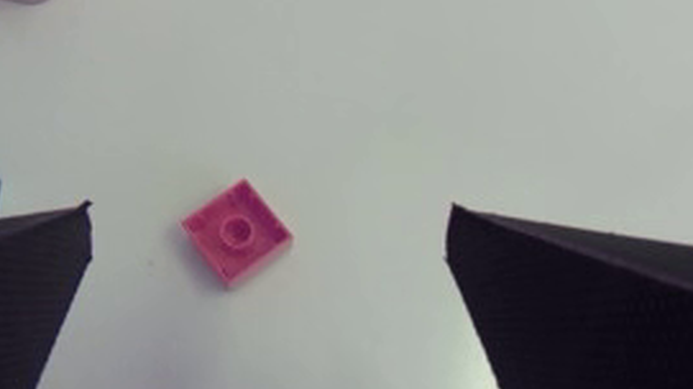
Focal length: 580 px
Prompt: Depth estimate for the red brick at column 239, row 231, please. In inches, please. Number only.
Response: 9.1

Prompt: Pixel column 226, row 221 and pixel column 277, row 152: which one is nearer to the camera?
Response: pixel column 226, row 221

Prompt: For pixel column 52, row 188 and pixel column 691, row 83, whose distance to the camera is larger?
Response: pixel column 691, row 83

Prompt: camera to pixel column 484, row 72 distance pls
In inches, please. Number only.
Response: 11.3

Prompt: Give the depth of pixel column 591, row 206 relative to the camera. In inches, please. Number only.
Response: 10.6

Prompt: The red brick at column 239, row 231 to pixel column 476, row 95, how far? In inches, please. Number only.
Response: 5.3

